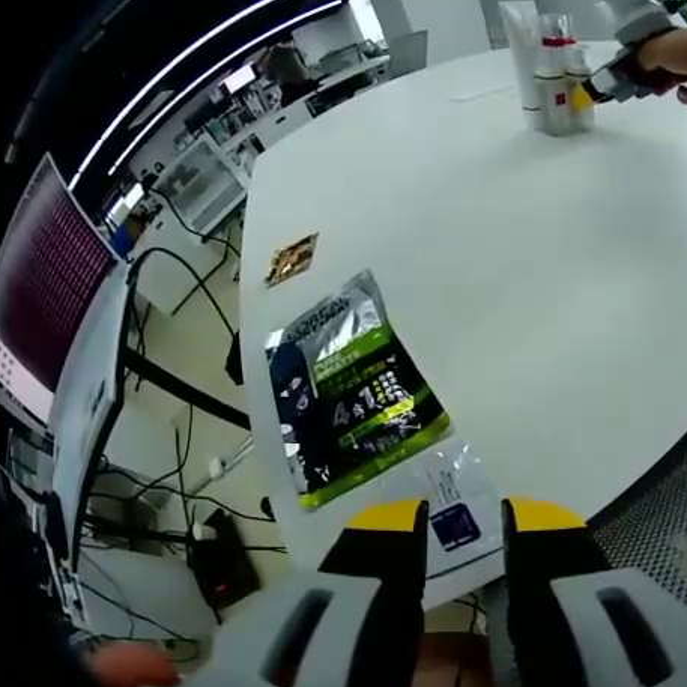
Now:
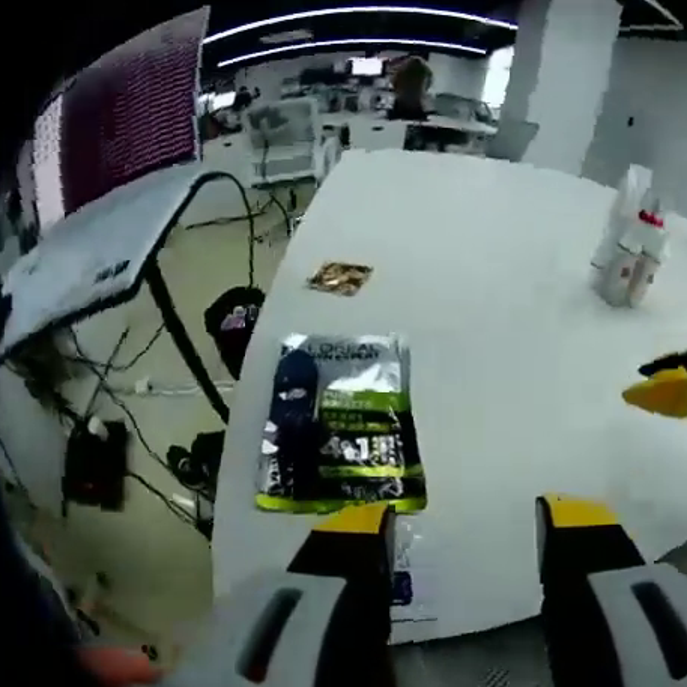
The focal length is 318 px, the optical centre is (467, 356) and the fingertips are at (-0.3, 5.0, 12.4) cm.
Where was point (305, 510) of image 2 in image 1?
[345, 488]
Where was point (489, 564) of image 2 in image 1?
[548, 448]
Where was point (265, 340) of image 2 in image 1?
[252, 356]
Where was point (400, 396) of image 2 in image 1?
[382, 328]
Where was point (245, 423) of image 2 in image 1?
[266, 439]
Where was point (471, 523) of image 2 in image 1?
[507, 413]
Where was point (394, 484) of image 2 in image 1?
[410, 419]
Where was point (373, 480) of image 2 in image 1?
[389, 424]
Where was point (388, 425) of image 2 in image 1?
[382, 362]
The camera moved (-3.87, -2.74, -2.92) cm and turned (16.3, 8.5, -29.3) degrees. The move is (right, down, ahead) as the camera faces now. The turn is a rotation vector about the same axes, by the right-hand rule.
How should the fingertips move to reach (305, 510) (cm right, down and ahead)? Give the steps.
Match in image 1: (345, 488)
Lens distortion: significant, but it mostly cancels in the depth
Without the rotation = (345, 488) rotated by (-16.3, -8.5, 29.3) degrees = (175, 509)
Shift in x = 175 - 305 = -130 px
Pixels from centre = 175 - 467 = -292 px
Depth = (focal length * move right - pixels from centre * move ahead) / shift = (318 * (-3.87) - (-292) * (-2.92)) / (-130) = (-1230.66 - 852.64) / (-130) = -2083.3 / (-130) = 16.0 cm
Right of the camera ≈ -9.9 cm
Down from the camera ≈ 9.4 cm
Offset = (right, down, depth) - fingertips = (-9.9, 9.4, 16.0) - (-0.3, 5.0, 12.4) = (-9.6, 4.4, 3.6) cm
Would the fingertips close on that exact spot? no
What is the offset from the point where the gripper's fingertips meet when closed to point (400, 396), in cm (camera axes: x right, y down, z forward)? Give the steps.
Match in image 1: (382, 328)
Lens distortion: small
Without the rotation = (382, 328) rotated by (-16.3, -8.5, 29.3) degrees = (334, 364)
Shift in x = 334 - 400 = -66 px
Pixels from centre = 334 - 467 = -133 px
Depth = (focal length * move right - pixels from centre * move ahead) / shift = (318 * (-3.87) - (-133) * (-2.92)) / (-66) = (-1230.66 - 388.36) / (-66) = -1619.02 / (-66) = 24.5 cm
Right of the camera = (x - centre x) * depth / focal length = (400 - 467) * 24.5 / 318 = -5.2 cm
Down from the camera = (y - centre y) * depth / focal length = (396 - 356) * 24.5 / 318 = 3.1 cm
Offset = (right, down, depth) - fingertips = (-5.2, 3.1, 24.5) - (-0.3, 5.0, 12.4) = (-4.9, -1.9, 12.1) cm
Would the fingertips close on that exact spot? no
